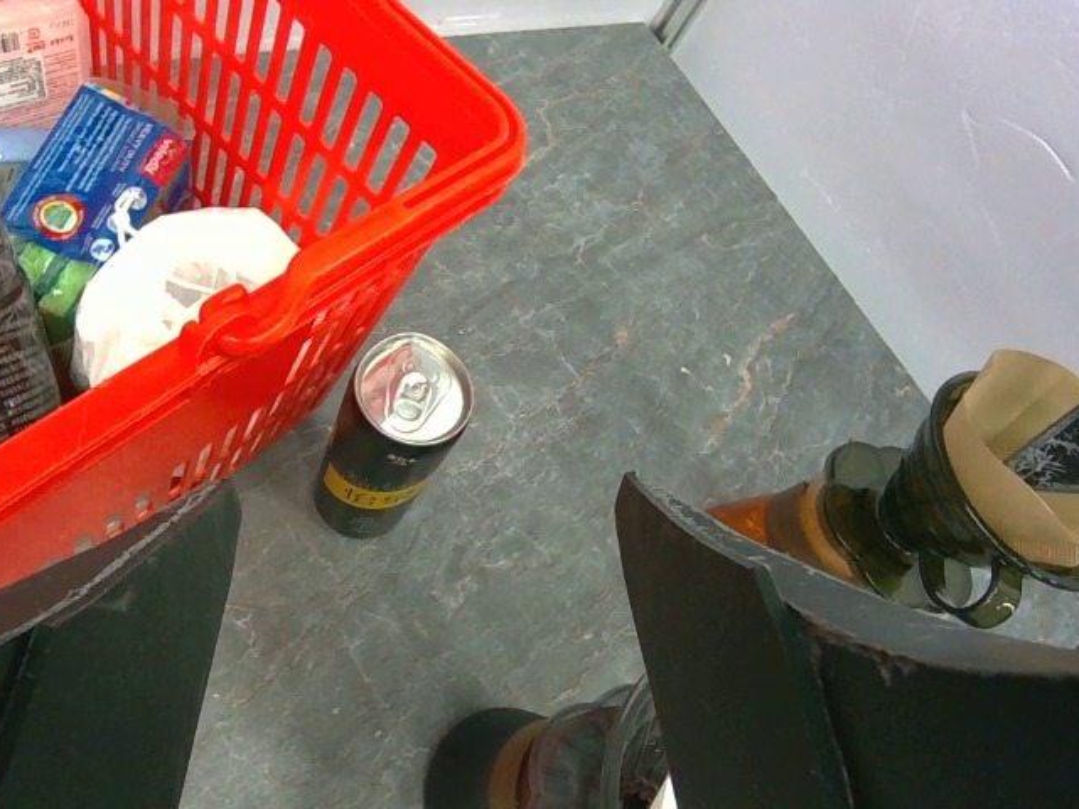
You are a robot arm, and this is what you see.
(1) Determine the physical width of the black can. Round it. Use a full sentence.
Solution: Measured across, the black can comes to 2 inches.
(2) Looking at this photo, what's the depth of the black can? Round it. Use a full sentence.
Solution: The distance from the camera to the black can is 12 inches.
